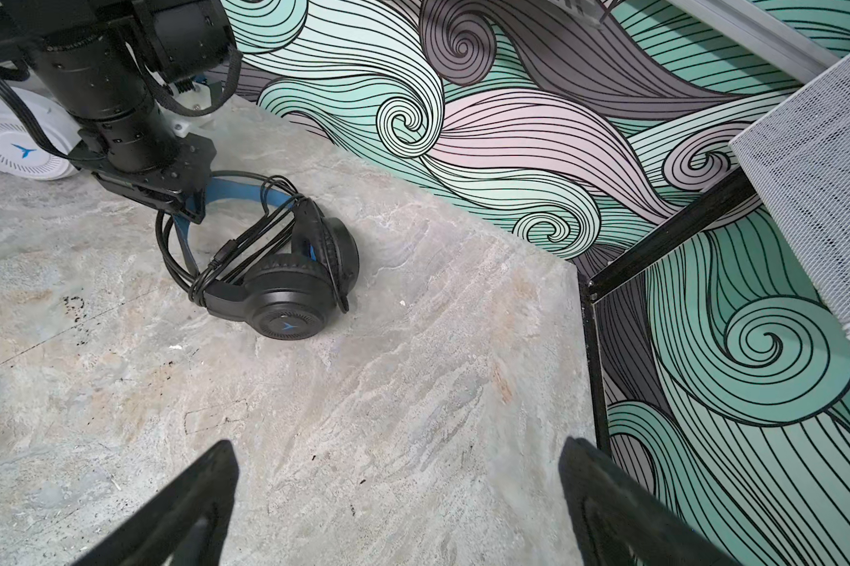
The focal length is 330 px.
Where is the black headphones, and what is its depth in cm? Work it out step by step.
Location: (283, 294)
Edge pixels: (195, 303), (321, 211)
Apparent size = √((321 − 195)² + (303 − 211)²) = 156 px
True size ≈ 15.7 cm
Distance = focal length × true size ÷ apparent size = 330 × 15.7 ÷ 156 = 33.2 cm
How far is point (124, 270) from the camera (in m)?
0.374
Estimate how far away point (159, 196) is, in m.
0.294
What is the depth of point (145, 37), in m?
0.215
